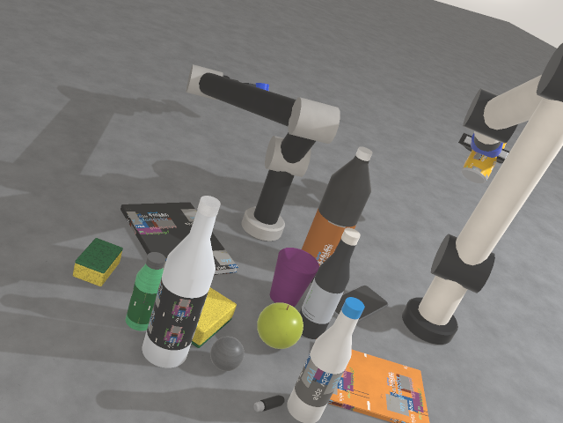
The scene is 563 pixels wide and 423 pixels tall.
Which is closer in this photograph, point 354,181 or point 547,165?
point 547,165

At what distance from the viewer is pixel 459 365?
126.9 cm

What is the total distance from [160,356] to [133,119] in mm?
925

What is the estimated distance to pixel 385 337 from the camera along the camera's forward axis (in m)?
1.27

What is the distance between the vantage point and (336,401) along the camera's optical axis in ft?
3.47

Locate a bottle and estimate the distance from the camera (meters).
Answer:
(145, 292), 1.022 meters

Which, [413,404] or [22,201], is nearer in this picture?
[413,404]

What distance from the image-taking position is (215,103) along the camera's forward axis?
2049 millimetres

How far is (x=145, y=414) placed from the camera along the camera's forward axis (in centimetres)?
92.3

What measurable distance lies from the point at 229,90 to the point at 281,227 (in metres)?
0.35

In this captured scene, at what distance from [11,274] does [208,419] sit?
0.43 m

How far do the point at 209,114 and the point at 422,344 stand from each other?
102.5cm

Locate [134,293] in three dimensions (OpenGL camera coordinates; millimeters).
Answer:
(-246, -137, -1037)

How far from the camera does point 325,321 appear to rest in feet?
3.84

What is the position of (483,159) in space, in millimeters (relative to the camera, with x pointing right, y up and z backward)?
(490, 127, -1512)

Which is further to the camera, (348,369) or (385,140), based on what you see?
(385,140)

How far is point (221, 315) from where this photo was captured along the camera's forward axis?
3.618ft

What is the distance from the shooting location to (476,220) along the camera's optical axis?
3.855 feet
